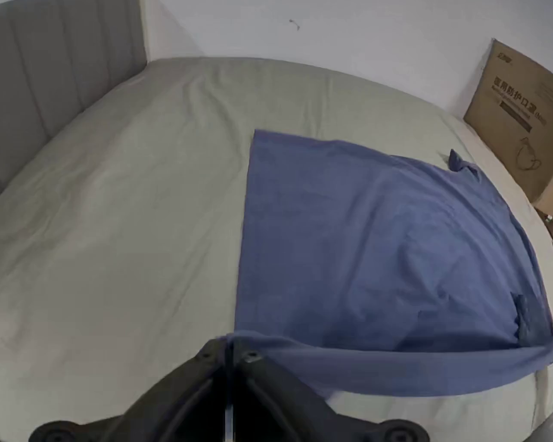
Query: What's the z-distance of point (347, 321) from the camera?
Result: 227 millimeters
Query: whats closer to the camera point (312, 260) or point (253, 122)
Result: point (312, 260)
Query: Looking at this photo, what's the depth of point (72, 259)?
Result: 209 millimeters
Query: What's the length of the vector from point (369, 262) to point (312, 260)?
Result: 73 millimeters
